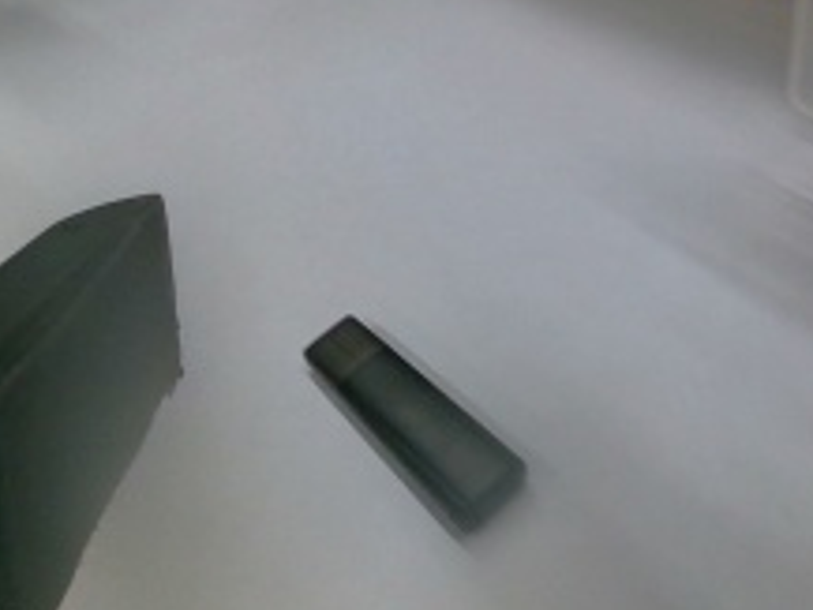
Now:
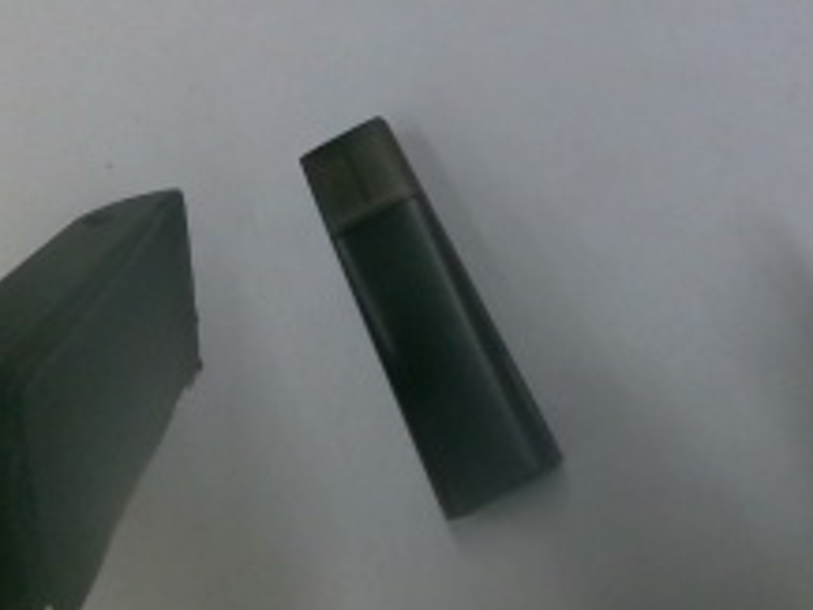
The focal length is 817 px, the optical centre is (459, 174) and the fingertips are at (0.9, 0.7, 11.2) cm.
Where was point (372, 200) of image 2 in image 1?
[355, 359]
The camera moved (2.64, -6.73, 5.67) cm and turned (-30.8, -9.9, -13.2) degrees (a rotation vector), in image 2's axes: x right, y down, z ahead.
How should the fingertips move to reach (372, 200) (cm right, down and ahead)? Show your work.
Match in image 1: (355, 359)
Lens distortion: small
Without the rotation = (355, 359) rotated by (30.8, 9.9, 13.2) degrees = (510, -102)
Shift in y = -102 − 200 = -302 px
Pixels from centre = -102 − 174 = -276 px
Depth = (focal length × move down − pixels from centre × move ahead) ÷ shift = (817 × (-6.73) − (-276) × 5.67) ÷ (-302) = (-5498.41 − (-1564.92)) ÷ (-302) = -3933.49 ÷ (-302) = 13.0 cm
Right of the camera = (x − centre x) × depth ÷ focal length = (372 − 459) × 13.0 ÷ 817 = -1.4 cm
Down from the camera = (y − centre y) × depth ÷ focal length = (200 − 174) × 13.0 ÷ 817 = 0.4 cm
Offset = (right, down, depth) − fingertips = (-1.4, 0.4, 13.0) − (0.9, 0.7, 11.2) = (-2.3, -0.3, 1.8) cm
Is that point where the fingertips would close? no
